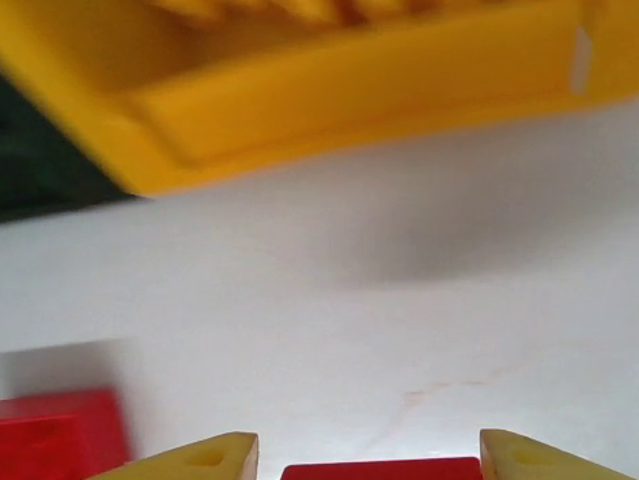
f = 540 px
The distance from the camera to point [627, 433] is 143 mm.
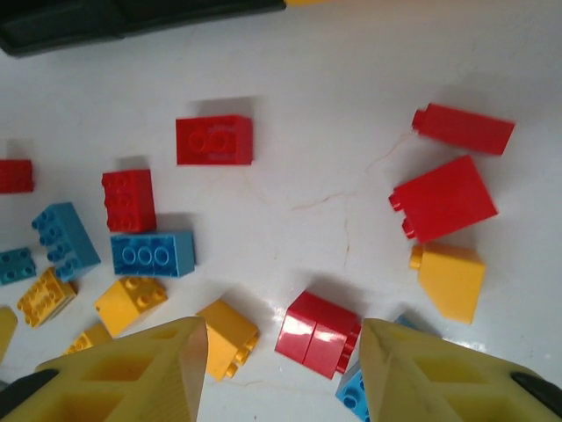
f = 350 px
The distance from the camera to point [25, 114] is 324 mm.
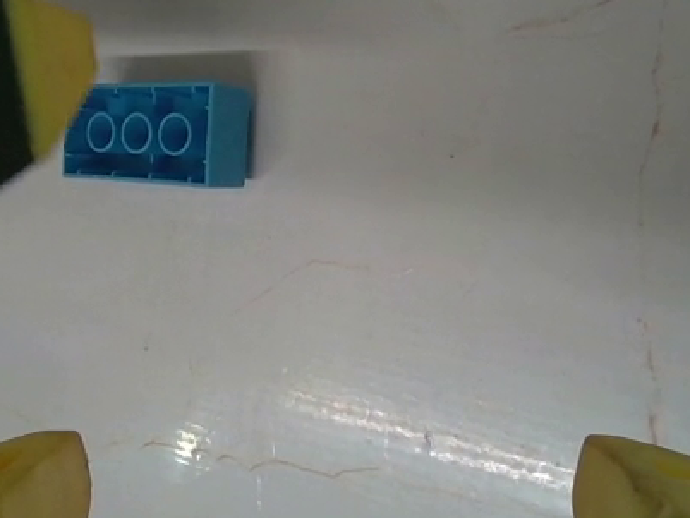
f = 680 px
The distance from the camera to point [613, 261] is 171 mm.
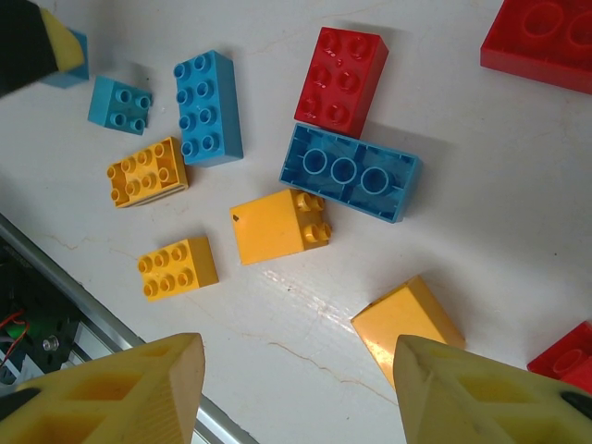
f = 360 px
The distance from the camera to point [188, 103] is 218 mm.
